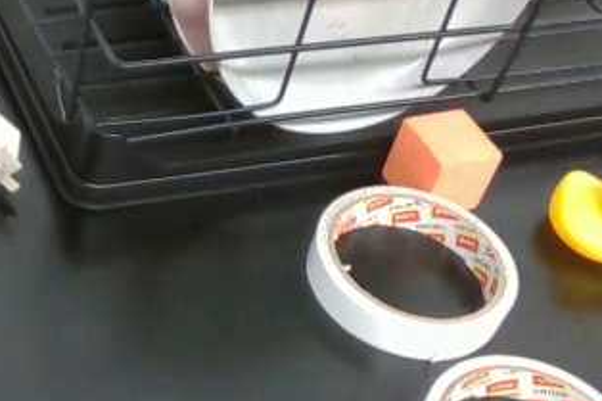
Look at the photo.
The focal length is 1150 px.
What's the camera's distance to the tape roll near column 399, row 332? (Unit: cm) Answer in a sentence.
The distance between the lens and the tape roll near column 399, row 332 is 51.2 cm.

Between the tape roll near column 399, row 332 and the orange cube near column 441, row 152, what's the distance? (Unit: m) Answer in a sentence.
The distance from the tape roll near column 399, row 332 to the orange cube near column 441, row 152 is 0.110 m.

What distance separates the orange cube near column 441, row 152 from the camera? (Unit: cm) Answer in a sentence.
The orange cube near column 441, row 152 has a depth from the camera of 57.0 cm.

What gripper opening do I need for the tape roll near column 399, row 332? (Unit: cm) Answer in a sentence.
The width of the tape roll near column 399, row 332 is 9.3 cm.

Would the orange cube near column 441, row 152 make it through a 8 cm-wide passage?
yes

